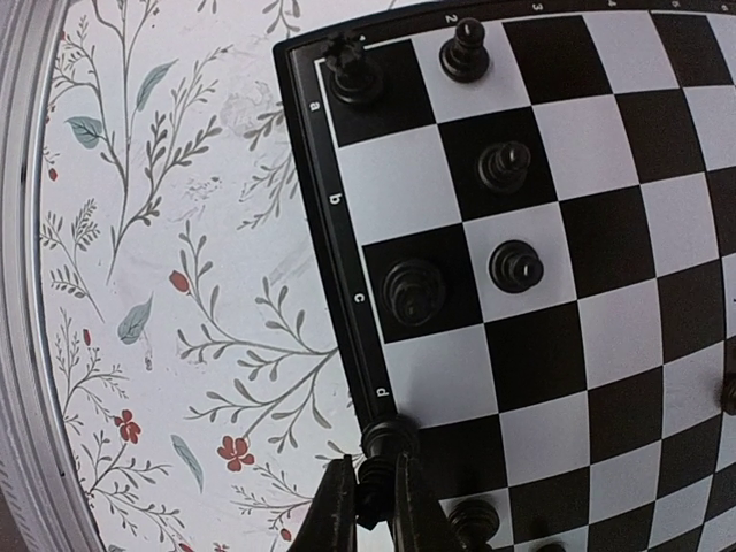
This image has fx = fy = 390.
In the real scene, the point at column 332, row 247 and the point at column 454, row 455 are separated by 3.2 inches, point to point.
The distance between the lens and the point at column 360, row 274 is 4.8 inches.
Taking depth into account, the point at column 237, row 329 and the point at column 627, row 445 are 6.1 inches apart.
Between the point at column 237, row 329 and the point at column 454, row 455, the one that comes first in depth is the point at column 454, row 455.
